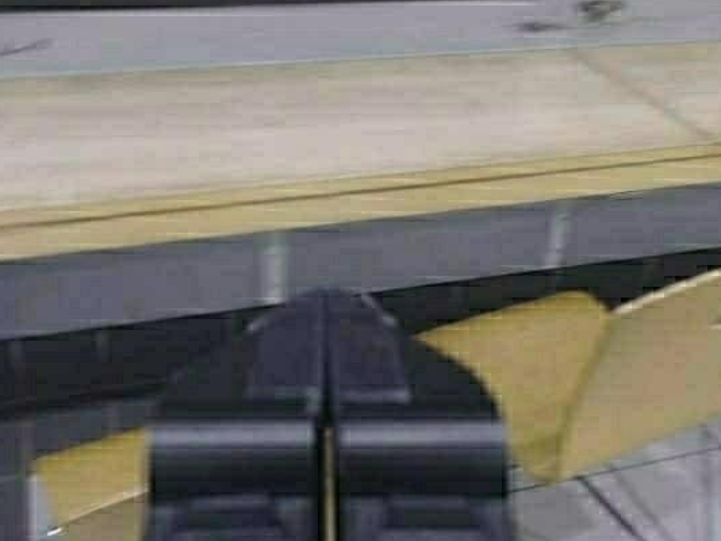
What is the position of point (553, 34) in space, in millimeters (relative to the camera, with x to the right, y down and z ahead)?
(415, -508, 1943)

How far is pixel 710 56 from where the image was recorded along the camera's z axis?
199.1cm

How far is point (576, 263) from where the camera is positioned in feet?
6.896

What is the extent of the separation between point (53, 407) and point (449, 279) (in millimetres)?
908

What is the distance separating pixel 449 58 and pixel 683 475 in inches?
38.47

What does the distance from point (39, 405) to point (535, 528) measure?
1029 mm

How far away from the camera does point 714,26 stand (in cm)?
204.7

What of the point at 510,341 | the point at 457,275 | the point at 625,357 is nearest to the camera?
the point at 625,357

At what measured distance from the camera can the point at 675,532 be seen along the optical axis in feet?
5.556

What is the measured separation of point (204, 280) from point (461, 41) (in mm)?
737

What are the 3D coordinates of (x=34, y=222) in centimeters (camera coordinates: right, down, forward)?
(-46.1, -6.8, 126.2)

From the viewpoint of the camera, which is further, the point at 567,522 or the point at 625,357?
the point at 567,522

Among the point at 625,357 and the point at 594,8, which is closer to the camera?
the point at 625,357

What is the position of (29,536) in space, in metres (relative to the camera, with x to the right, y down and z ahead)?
(-0.588, 0.472, 1.575)

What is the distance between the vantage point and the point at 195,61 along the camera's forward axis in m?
1.752

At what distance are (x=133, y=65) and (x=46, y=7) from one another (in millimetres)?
185

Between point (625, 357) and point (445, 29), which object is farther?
point (445, 29)

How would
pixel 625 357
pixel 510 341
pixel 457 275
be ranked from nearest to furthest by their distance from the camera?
pixel 625 357 < pixel 510 341 < pixel 457 275

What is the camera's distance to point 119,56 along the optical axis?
5.630ft

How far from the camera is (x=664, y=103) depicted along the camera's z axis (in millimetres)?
1734

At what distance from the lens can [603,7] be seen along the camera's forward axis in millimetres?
1960

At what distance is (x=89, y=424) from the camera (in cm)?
183.4

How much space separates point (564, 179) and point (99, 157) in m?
0.753
